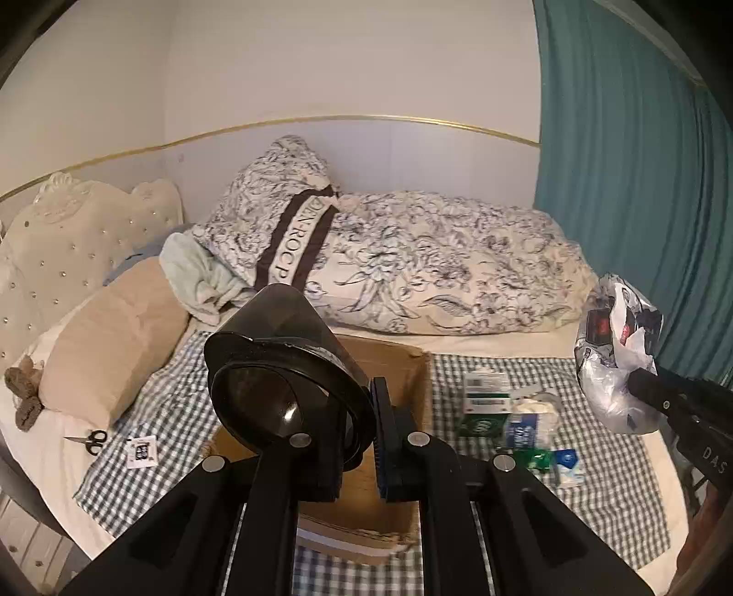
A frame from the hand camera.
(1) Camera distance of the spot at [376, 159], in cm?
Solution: About 116.7 cm.
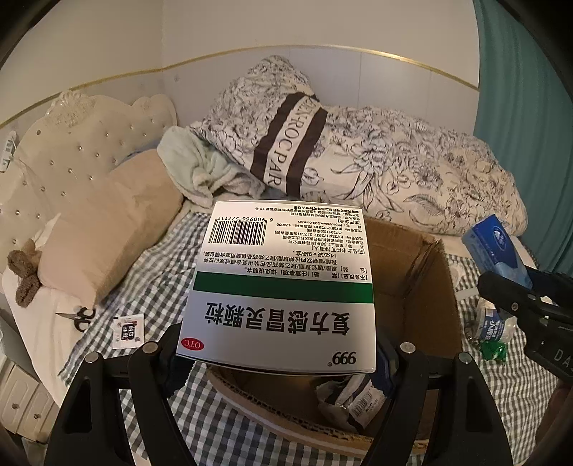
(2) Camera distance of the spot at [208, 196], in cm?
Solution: About 61.0 cm.
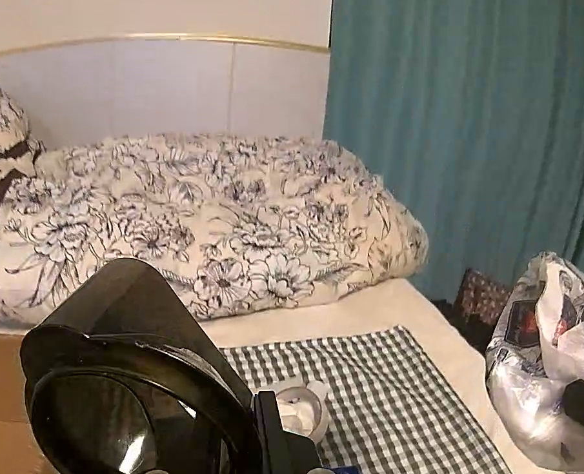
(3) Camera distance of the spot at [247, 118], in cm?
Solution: About 134.5 cm.
